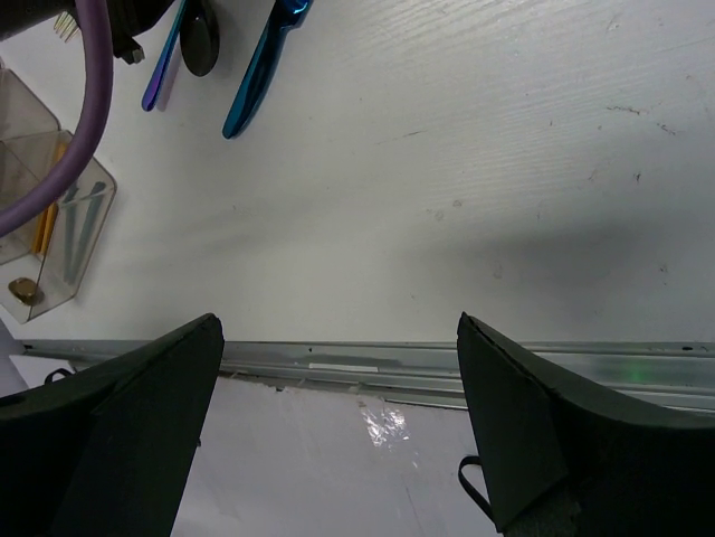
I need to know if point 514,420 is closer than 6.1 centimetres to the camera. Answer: no
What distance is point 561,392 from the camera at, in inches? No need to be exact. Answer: 3 inches
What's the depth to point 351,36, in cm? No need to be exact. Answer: 27 centimetres
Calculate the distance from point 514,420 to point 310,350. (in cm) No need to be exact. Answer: 33 centimetres
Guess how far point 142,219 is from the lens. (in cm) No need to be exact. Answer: 43 centimetres
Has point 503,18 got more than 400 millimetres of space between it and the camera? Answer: no
